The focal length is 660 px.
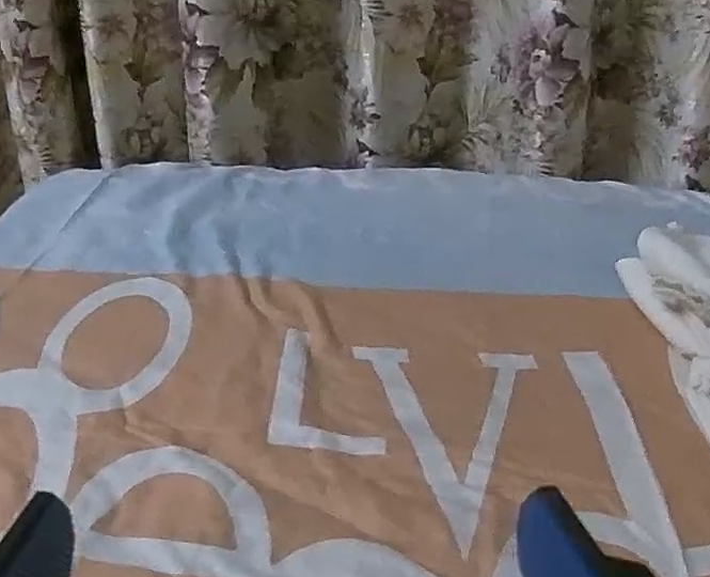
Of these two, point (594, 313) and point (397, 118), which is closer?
point (594, 313)

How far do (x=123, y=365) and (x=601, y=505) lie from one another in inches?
12.74

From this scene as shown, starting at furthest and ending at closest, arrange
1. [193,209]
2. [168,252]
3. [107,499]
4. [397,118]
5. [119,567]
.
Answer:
[397,118] > [193,209] > [168,252] > [107,499] > [119,567]

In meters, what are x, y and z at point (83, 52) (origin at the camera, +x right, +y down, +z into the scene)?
(-0.378, -0.340, 0.836)

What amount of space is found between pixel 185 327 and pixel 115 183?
28.1 centimetres

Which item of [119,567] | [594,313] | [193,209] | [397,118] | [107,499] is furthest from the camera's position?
[397,118]

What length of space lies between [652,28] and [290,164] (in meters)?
0.558

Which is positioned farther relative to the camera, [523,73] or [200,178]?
[523,73]

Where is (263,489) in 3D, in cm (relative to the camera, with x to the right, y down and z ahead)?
(-5.0, 11.2, 35.2)

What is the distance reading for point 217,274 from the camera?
534 millimetres

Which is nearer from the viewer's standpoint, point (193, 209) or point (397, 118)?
point (193, 209)

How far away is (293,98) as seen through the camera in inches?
35.44

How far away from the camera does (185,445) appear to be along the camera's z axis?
378 mm

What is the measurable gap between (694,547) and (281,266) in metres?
0.377

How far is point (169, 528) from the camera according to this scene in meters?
0.324

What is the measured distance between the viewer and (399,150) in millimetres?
900

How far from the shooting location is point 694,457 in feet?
1.195

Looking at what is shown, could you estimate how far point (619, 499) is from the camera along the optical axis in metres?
0.339

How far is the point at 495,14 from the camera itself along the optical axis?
31.98 inches

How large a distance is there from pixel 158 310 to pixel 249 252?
0.103m

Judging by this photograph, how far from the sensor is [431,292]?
1.673ft

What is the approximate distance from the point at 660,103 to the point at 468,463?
673 millimetres

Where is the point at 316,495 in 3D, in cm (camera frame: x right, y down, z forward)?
(-2.0, 11.4, 35.0)
